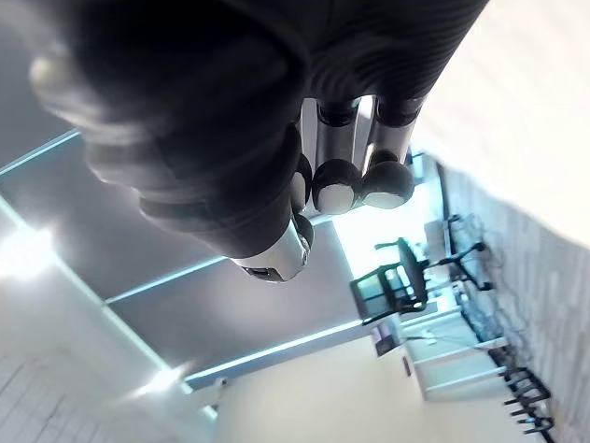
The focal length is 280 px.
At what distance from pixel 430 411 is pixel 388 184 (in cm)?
263.3

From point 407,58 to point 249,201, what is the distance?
0.064 metres

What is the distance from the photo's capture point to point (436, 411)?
2074 millimetres

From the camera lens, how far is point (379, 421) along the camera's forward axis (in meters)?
2.156

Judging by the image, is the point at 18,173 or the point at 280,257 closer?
the point at 280,257

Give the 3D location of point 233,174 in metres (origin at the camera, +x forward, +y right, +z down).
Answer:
(0.063, -0.014, -0.011)

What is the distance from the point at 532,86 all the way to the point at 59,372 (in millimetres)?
2746

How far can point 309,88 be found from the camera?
0.293ft

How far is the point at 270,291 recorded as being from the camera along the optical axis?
240.6 centimetres

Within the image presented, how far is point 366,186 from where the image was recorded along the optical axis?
0.125 metres

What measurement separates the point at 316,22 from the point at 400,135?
75 mm

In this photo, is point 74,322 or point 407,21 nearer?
point 407,21

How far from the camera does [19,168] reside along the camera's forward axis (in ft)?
5.766

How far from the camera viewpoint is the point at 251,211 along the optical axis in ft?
0.231

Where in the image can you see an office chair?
[397,281]

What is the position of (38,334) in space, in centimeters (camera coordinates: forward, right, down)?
(185.1, -176.3, 77.5)

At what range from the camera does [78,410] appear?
6.327 feet

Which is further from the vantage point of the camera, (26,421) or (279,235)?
(26,421)
